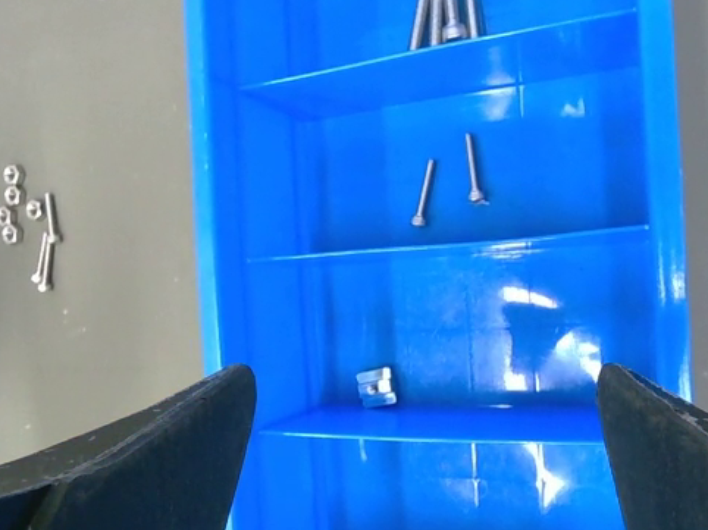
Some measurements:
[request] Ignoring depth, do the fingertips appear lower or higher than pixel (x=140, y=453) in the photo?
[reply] Higher.
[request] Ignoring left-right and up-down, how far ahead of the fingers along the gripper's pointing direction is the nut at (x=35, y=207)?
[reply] Roughly 0.23 m.
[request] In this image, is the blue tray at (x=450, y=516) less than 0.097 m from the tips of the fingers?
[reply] No.
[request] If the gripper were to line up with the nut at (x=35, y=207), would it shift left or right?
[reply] Left.
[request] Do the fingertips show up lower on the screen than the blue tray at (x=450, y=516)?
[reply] No.
